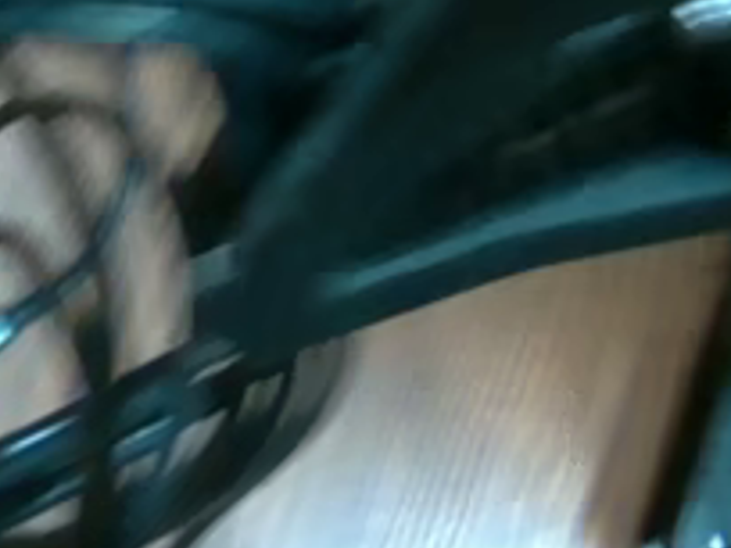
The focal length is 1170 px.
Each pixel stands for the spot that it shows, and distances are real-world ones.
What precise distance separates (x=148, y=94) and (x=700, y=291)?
0.208 metres

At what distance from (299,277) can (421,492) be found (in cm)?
27.0

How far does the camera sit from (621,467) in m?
0.418

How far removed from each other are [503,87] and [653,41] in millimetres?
23

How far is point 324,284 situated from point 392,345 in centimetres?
26.4

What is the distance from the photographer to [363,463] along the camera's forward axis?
0.383m

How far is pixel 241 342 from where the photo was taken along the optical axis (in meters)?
0.136

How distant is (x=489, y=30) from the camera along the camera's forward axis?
10.3 cm

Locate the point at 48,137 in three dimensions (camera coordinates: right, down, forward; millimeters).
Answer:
(-102, -44, 362)

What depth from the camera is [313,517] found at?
1.226ft

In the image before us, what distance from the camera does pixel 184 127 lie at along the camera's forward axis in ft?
1.248

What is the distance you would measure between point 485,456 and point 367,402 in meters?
0.044

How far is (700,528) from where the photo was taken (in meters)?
0.394

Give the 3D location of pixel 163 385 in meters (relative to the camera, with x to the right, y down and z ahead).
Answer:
(-0.026, 0.014, 0.148)

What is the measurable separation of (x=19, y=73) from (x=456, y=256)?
26.7 centimetres

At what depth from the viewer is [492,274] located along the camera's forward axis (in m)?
0.136

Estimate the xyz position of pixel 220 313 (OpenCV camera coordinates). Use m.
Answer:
(-0.017, 0.004, 0.131)

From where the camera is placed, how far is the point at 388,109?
112mm
